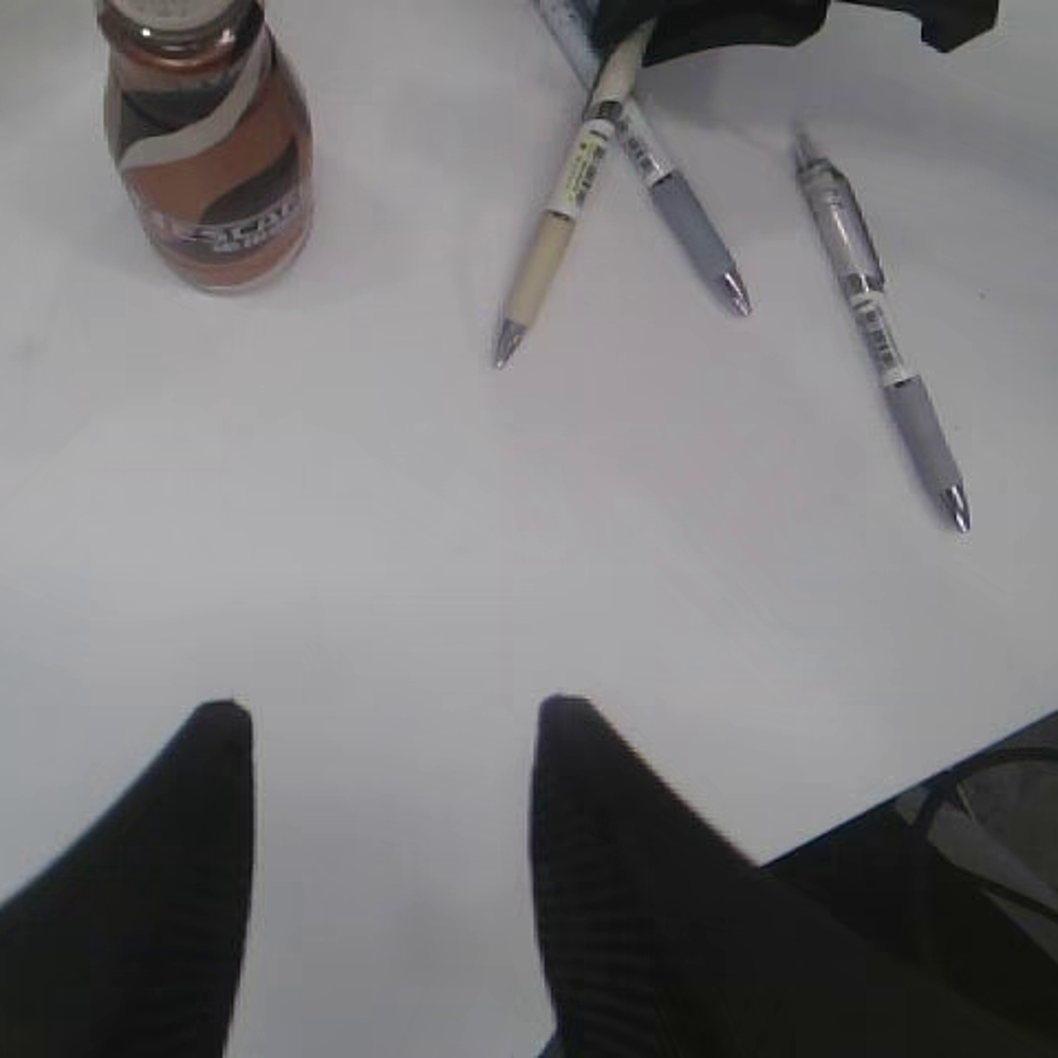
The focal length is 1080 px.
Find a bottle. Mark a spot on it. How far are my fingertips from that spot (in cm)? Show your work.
Where the fingertips would meet: at (394, 778), depth ~ 12.0 cm
Bottle: at (203, 109), depth ~ 26.6 cm
Forward = object depth - fingertip depth = 26.6 - 12.0 = 14.6 cm
Right of the fingertips ~ -4.4 cm
Down from the fingertips ~ -12.5 cm
Total distance = sqrt(forward**2 + right**2 + down**2) = sqrt(14.6**2 + (-4.4)**2 + (-12.5)**2) = 19.7 cm
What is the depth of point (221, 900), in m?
0.102
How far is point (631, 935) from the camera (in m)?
0.081
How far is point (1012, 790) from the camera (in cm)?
107.1
